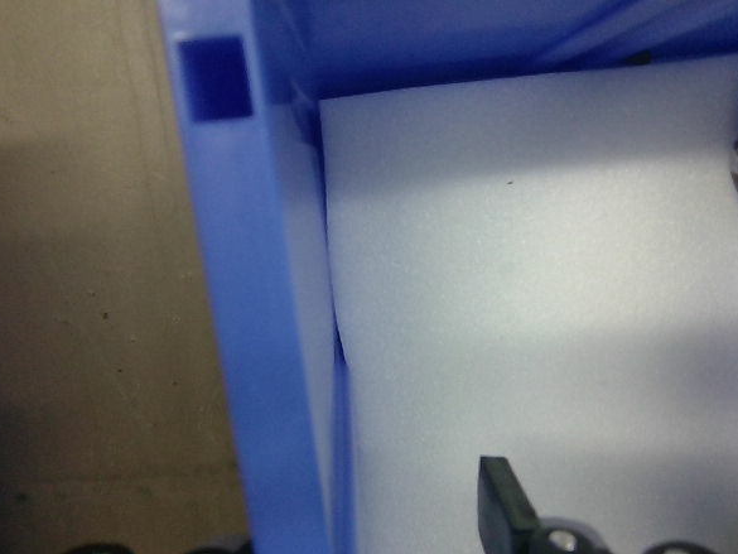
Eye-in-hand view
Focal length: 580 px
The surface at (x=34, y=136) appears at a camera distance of 9 inches.
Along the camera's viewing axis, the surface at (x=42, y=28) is 9 inches out.
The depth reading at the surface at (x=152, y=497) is 10 inches.
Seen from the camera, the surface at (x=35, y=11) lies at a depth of 9 inches.
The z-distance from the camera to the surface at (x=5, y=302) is 10 inches.
